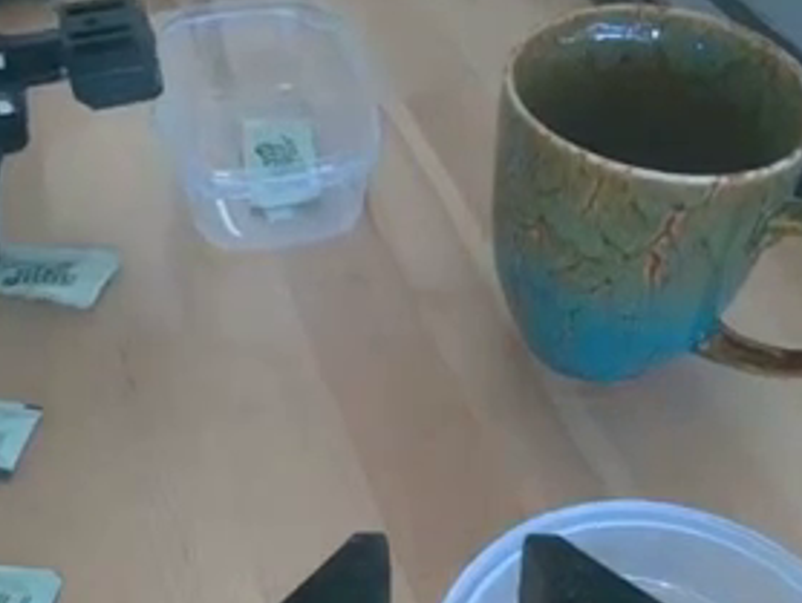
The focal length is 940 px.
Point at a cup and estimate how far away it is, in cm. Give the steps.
Position in the image: (659, 105)
Edge pixels: (686, 13), (696, 350)
Apparent span = √((696 - 686)² + (350 - 13)²) = 337 px
True span ≈ 11.9 cm
Depth = focal length × true span / apparent span = 940 × 11.9 / 337 = 33.2 cm
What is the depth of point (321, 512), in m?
0.33
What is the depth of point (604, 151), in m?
0.35
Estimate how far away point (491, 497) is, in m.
0.34
